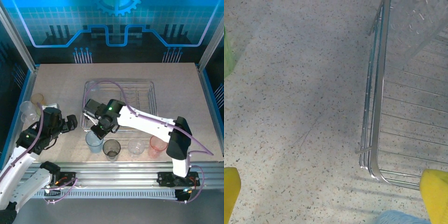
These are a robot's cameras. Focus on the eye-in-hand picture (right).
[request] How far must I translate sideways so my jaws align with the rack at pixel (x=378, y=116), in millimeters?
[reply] right 52 millimeters
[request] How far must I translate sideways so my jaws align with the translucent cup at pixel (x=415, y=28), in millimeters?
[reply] right 118 millimeters
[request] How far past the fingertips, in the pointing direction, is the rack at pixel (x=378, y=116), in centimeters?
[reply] 10.3 centimeters
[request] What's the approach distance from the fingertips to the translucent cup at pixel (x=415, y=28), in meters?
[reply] 0.209 meters
